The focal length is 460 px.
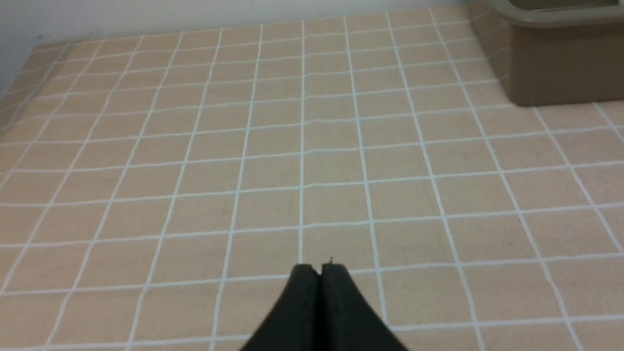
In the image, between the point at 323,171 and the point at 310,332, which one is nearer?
the point at 310,332

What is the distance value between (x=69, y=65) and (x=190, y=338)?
387 mm

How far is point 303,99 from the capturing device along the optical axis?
0.431 m

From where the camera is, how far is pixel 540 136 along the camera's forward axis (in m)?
0.363

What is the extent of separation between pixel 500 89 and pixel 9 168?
424 mm

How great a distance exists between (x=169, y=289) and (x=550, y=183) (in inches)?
10.40

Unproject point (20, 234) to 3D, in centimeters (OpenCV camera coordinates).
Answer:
(-20.7, 4.2, 33.1)

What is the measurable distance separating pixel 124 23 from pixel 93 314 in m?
0.398

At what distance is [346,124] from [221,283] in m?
0.178

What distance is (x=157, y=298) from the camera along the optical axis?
0.924 feet

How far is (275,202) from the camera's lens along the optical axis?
335 millimetres

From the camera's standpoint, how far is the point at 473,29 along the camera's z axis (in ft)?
1.623

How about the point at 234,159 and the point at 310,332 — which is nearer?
the point at 310,332

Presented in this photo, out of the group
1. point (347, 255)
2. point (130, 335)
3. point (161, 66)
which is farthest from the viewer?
point (161, 66)

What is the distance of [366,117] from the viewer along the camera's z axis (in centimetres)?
40.2

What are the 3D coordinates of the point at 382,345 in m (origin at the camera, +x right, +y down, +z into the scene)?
(0.012, 0.029, 0.078)

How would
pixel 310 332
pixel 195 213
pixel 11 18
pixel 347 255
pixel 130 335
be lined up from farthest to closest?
pixel 11 18, pixel 195 213, pixel 347 255, pixel 130 335, pixel 310 332

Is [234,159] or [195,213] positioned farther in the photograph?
[234,159]

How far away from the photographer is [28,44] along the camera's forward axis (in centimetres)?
57.1

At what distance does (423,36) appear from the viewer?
0.500 metres

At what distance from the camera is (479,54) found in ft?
1.516

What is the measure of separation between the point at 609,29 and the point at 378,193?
19.1 centimetres

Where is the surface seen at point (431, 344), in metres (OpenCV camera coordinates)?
(0.063, 0.090, 0.246)
